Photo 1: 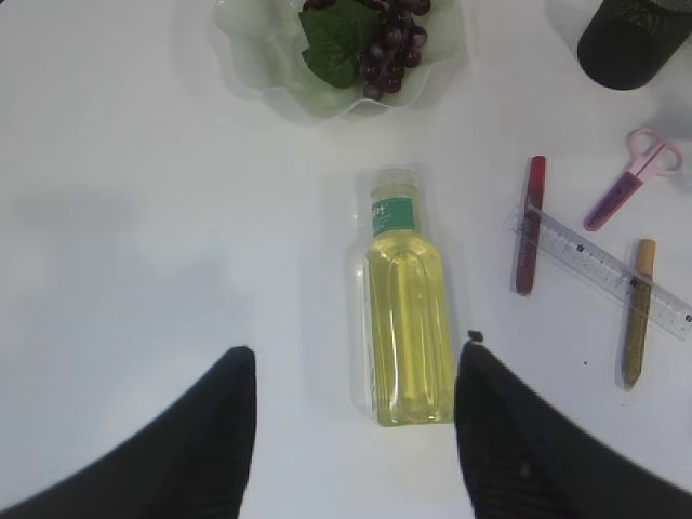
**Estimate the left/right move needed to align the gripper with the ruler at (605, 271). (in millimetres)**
right by 216

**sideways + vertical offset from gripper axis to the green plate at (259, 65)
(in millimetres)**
left by 84 and up by 48

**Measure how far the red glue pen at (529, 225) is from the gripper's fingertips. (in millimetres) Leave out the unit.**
382

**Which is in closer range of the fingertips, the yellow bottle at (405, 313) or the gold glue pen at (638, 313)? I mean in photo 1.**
yellow bottle

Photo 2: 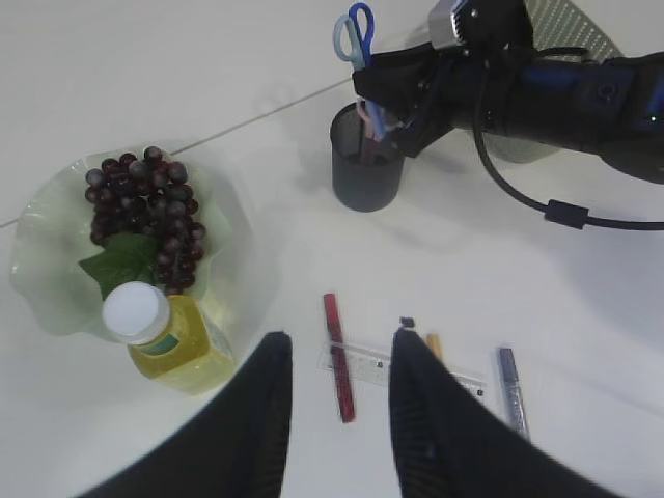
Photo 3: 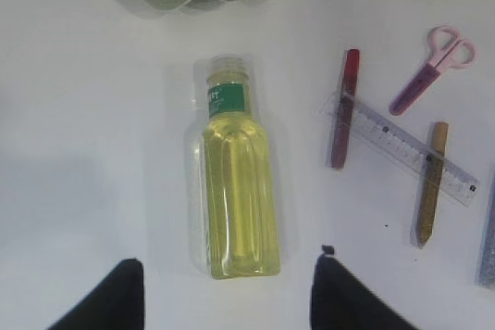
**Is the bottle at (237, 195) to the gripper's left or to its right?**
right

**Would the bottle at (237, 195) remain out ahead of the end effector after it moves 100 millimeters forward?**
yes

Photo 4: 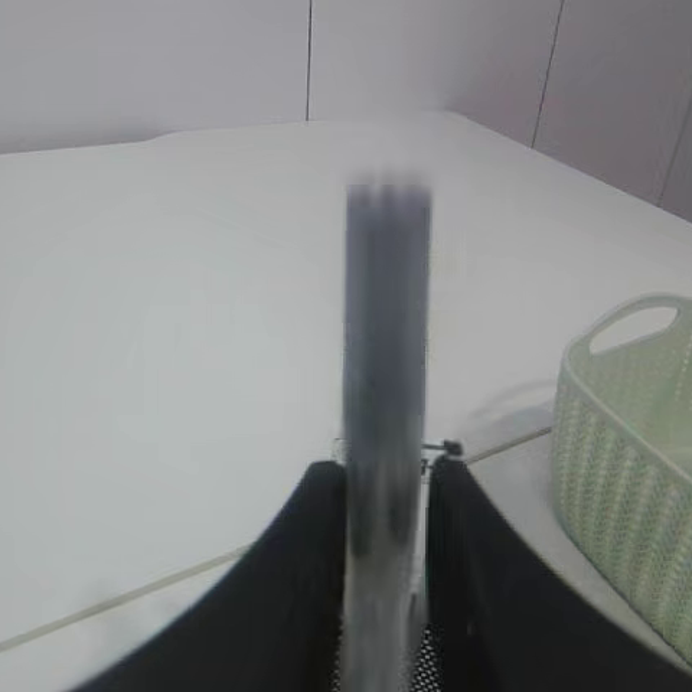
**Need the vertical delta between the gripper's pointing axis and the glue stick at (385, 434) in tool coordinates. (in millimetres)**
up by 16

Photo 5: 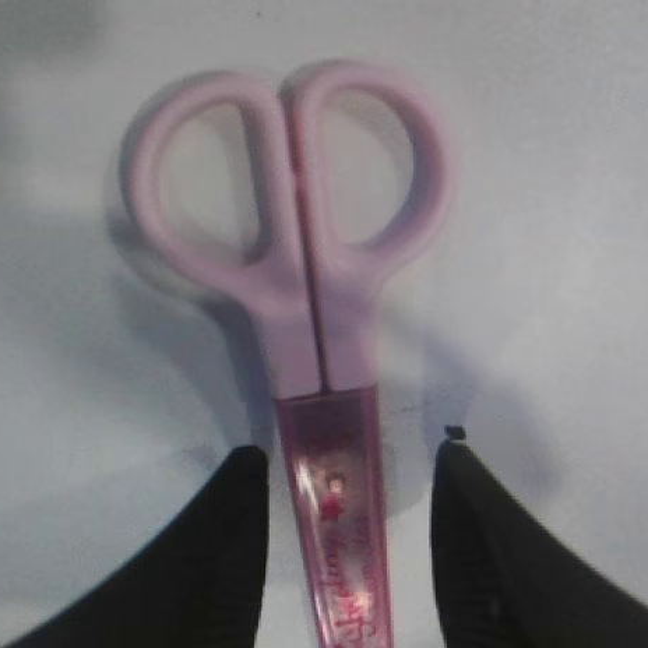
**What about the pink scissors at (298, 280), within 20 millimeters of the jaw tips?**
no

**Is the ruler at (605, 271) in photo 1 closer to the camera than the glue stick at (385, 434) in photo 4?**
no

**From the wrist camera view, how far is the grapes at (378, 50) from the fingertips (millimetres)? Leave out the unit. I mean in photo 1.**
411

